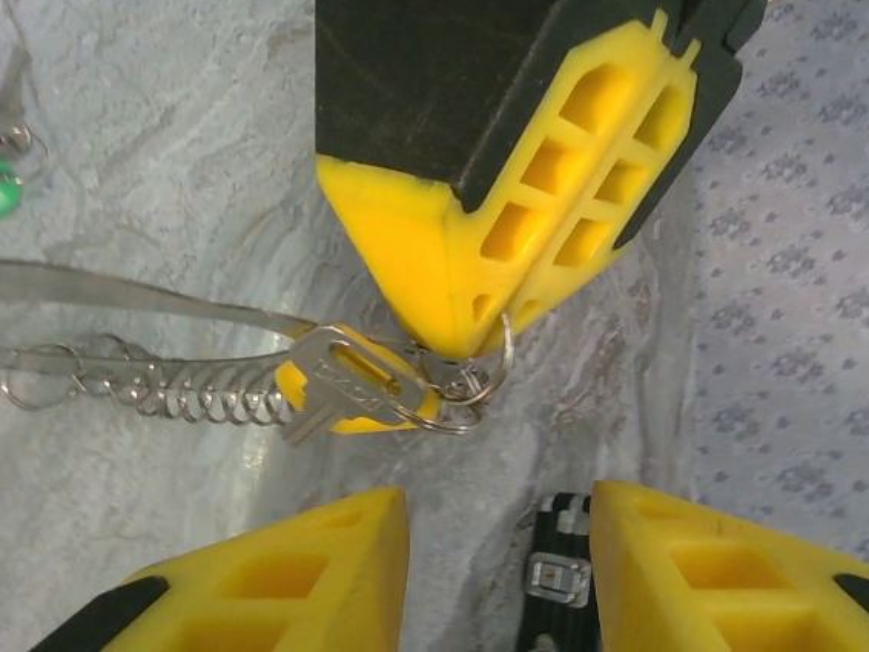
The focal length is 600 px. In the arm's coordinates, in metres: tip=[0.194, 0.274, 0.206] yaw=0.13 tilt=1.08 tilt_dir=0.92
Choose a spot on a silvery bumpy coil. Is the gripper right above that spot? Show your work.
Silvery bumpy coil: at (160, 384)
Going straight down, the gripper lands at: (65, 474)
Offset right in the image ≈ 0.026 m
Offset up in the image ≈ 0.031 m
Image right, in the arm's axes = (cos(yaw), sin(yaw)) = (cos(0.13), sin(0.13)) = (0.992, 0.130)
Image up, in the arm's axes = (-sin(yaw), cos(yaw)) = (-0.130, 0.992)
Move = offset right × image right + offset up × image up = 0.026 × (0.992, 0.130) + 0.031 × (-0.130, 0.992) = (0.022, 0.034) m
Goal = tip + move = (0.194, 0.274) + (0.022, 0.034) = (0.216, 0.308) m
Distance to move = √(0.022² + 0.034²) = 0.040 m
Lined up (within 0.02 m)? 0.040 ≥ 0.02, so no
